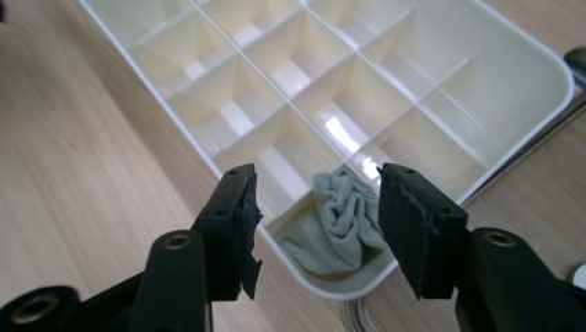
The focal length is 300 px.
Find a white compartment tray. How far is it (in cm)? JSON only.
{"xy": [245, 72], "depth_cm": 24.4}
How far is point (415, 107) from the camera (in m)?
0.203
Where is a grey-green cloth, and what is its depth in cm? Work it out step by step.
Location: (339, 217)
Endpoints: (323, 174), (341, 273)
Span in pixels = sqrt((341 - 323)^2 + (273 - 174)^2) = 101 px
Real span ≈ 5.8 cm
Distance = focal length * real span / span in pixels = 300 * 5.8 / 101 = 17.2 cm
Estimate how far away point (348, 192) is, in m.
0.175
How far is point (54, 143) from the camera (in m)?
0.260
